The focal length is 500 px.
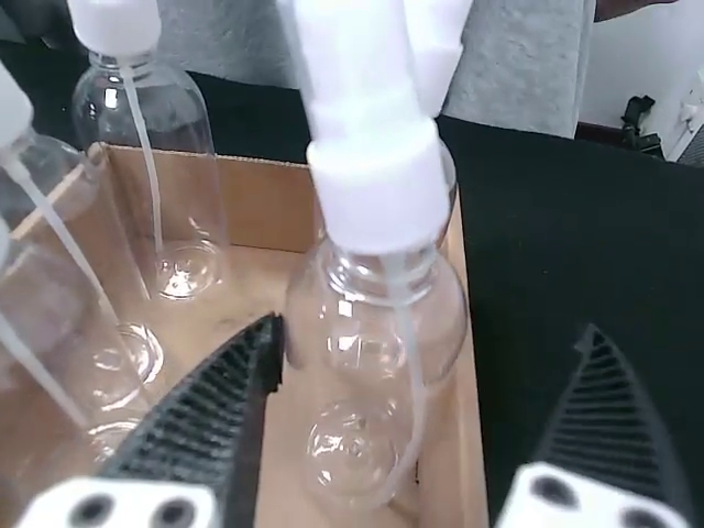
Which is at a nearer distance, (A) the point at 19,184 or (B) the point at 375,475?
(A) the point at 19,184

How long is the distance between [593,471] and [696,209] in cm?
25.7

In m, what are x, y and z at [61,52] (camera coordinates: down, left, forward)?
(-0.153, 0.213, 0.373)

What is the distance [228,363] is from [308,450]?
80 mm

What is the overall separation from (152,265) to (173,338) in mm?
32

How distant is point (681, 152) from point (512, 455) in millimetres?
925

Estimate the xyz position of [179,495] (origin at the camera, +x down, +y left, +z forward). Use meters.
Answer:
(0.036, 0.025, 0.076)

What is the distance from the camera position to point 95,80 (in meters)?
0.148

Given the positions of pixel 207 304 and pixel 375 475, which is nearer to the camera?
pixel 375 475

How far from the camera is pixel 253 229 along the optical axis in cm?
22.9

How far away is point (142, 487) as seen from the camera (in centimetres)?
7.8

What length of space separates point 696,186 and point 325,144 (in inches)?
11.38

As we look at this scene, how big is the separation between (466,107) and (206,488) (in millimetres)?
372

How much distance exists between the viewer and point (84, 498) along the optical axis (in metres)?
0.075

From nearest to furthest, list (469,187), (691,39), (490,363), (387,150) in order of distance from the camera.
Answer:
(387,150)
(490,363)
(469,187)
(691,39)

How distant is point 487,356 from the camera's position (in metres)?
0.204

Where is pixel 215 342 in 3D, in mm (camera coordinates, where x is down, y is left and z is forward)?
(34, 53, 202)

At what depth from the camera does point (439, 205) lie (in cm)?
9.4

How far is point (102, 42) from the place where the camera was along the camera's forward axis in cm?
13.6

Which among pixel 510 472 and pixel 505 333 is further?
pixel 505 333

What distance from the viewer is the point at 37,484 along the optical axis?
162mm

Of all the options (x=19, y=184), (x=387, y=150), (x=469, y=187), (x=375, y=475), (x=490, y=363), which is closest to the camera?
(x=387, y=150)

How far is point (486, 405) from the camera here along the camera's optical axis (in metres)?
0.189
